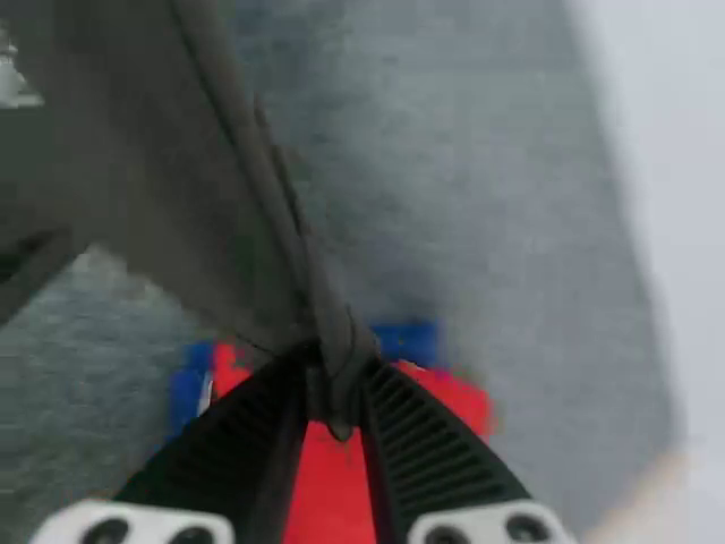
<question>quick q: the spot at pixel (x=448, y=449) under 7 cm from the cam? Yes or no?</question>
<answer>no</answer>
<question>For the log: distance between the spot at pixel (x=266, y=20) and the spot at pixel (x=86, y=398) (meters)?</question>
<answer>around 0.214 m</answer>
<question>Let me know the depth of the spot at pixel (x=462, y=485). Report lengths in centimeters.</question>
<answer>around 8.6 cm</answer>
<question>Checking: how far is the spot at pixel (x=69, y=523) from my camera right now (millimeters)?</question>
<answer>around 69 mm</answer>
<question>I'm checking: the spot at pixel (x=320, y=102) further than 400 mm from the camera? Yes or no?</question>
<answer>no</answer>
